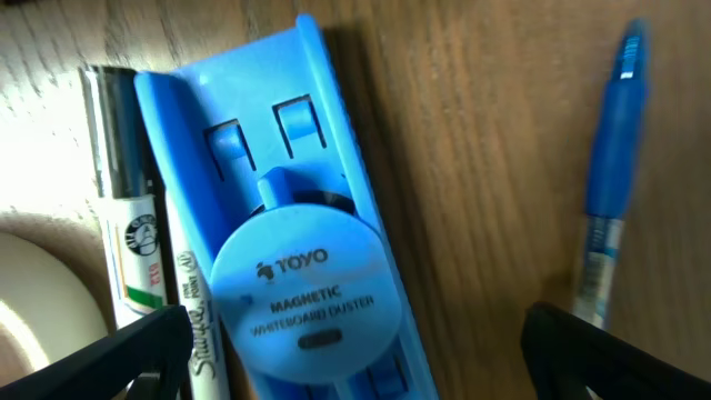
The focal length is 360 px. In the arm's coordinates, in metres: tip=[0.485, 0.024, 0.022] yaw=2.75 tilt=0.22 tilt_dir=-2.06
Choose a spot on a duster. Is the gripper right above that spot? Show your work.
Duster: at (302, 277)
Spot straight below the gripper: (351, 321)
Gap right in the picture ≈ -0.013 m
Gap up in the picture ≈ 0.012 m
Picture right, in the arm's axes = (cos(yaw), sin(yaw)) = (cos(2.75), sin(2.75)) = (-0.924, 0.382)
Picture up, in the arm's axes = (-sin(yaw), cos(yaw)) = (-0.382, -0.924)
Move = gap right · picture right + gap up · picture up = -0.013 · (-0.924, 0.382) + 0.012 · (-0.382, -0.924) = (0.007, -0.016) m
Target = tip + move = (0.485, 0.024) + (0.007, -0.016) = (0.492, 0.008) m
Length of the move = √(0.007² + (-0.016)²) = 0.017 m
Lined up (within 0.02 m)? 0.017 < 0.02, so yes
